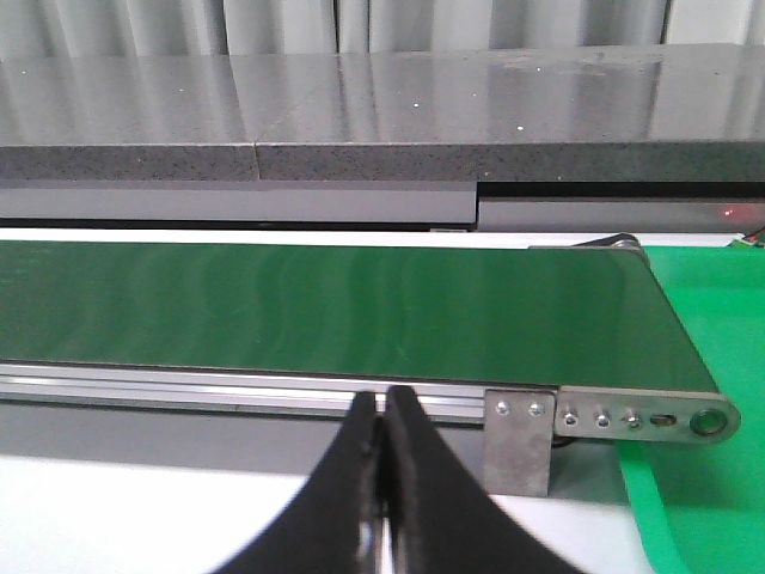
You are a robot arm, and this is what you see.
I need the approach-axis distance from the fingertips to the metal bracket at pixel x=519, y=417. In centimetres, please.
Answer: 15.3 cm
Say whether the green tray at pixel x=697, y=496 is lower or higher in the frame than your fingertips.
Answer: lower
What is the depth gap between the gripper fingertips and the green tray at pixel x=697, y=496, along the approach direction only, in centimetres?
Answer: 15.2 cm
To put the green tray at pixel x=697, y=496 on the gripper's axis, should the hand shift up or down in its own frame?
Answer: down
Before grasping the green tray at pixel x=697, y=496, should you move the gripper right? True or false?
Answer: true
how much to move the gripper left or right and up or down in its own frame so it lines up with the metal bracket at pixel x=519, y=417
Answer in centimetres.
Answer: 6.6 cm to the right / 10.0 cm down
